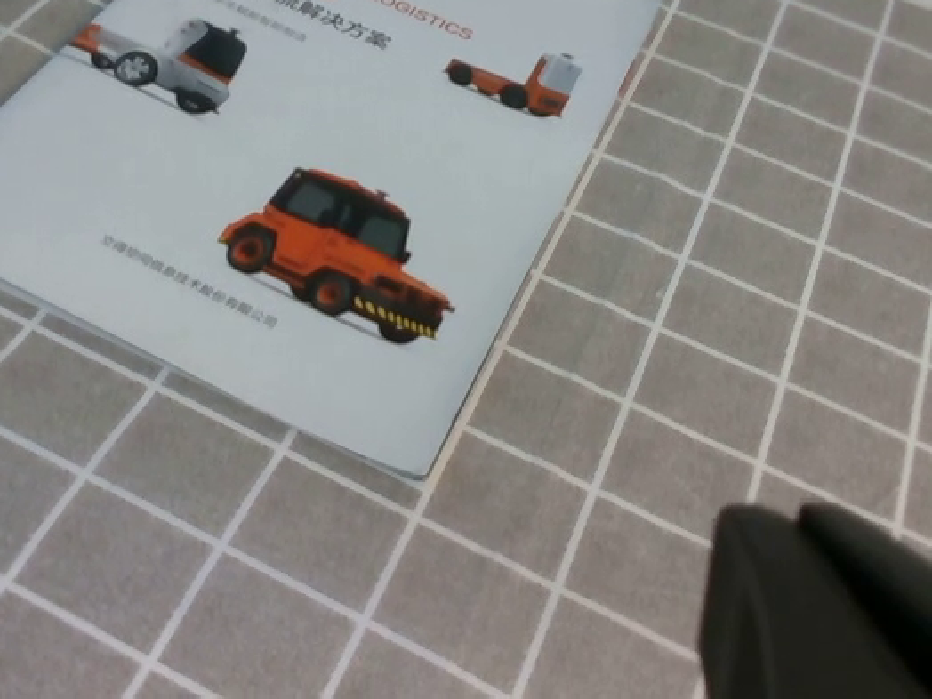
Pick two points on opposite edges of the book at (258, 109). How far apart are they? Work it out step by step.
Real size ≈ 21.5 cm
Endpoints: (83, 26), (541, 245)
Size in pixels = sqrt((541 - 83)^2 + (245 - 26)^2) = 508 px
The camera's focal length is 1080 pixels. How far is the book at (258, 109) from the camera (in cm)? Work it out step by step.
Distance = focal length * real size / size in pixels = 1080 * 21.5 / 508 = 45.7 cm
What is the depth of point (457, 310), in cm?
40.2
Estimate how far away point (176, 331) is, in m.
0.379
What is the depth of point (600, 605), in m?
0.339
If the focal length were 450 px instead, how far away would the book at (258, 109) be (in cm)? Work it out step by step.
Distance = focal length * real size / size in pixels = 450 * 21.5 / 508 = 19.0 cm
